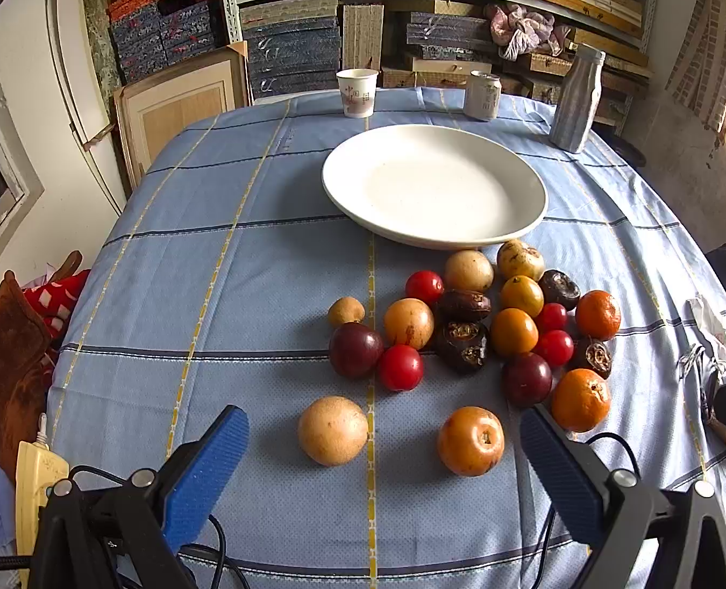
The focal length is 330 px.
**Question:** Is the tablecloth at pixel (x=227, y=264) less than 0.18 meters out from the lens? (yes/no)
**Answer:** No

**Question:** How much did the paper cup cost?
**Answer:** Can't tell from the photo.

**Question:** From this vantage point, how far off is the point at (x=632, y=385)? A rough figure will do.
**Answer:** 0.21 meters

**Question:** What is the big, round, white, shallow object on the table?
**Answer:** A plate.

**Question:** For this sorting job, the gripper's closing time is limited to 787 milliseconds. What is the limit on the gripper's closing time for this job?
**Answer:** The closing time is limited to 787 milliseconds.

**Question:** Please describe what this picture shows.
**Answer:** Two robot grippers face a table covered in blue cloth, with assorted round fruits, a large white plate, a paper cup, a can and a metal bottle on it.

